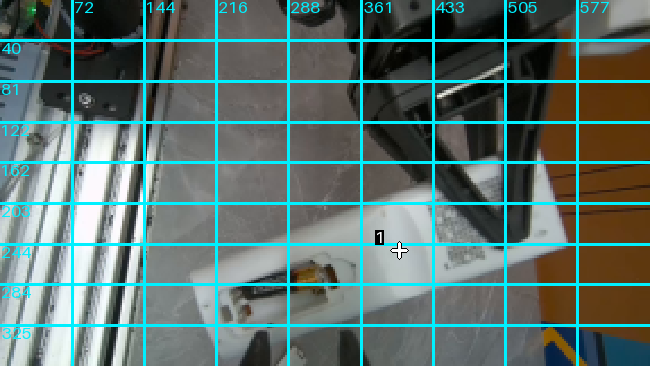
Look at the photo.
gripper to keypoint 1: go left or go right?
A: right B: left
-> A
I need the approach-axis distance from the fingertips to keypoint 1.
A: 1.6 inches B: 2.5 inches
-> A
